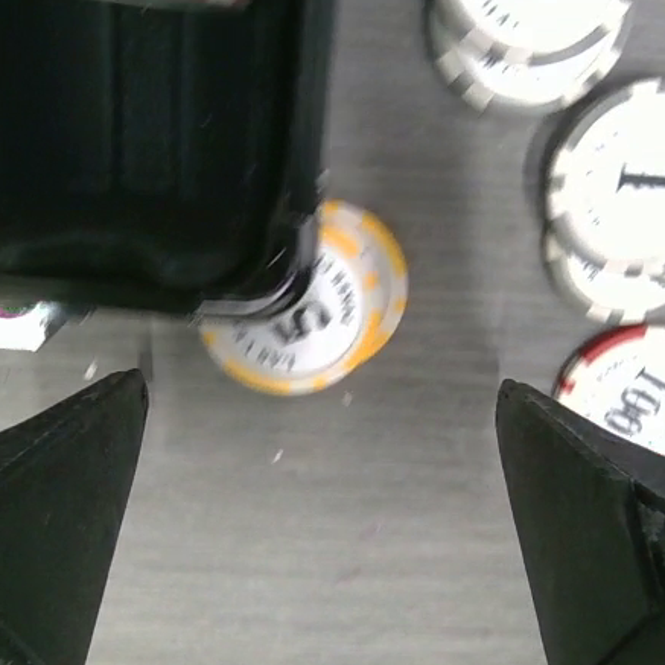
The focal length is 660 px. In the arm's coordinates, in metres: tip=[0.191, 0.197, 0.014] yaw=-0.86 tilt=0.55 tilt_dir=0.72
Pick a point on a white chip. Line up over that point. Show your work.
White chip: pixel (641, 376)
Spot straight below the gripper: (316, 387)
Error right in the image ≈ 0.077 m
Error up in the image ≈ 0.002 m
Image right, in the arm's axes = (cos(yaw), sin(yaw)) = (cos(-0.86), sin(-0.86)) = (0.652, -0.758)
Image up, in the arm's axes = (-sin(yaw), cos(yaw)) = (0.758, 0.652)
Move = error right · image right + error up · image up = 0.077 · (0.652, -0.758) + 0.002 · (0.758, 0.652) = (0.052, -0.057) m
Target = tip + move = (0.191, 0.197) + (0.052, -0.057) = (0.243, 0.140) m
Length of the move = √(0.052² + (-0.057)²) = 0.077 m
Lined up to begin with (within 0.02 m)? 0.077 ≥ 0.02, so no
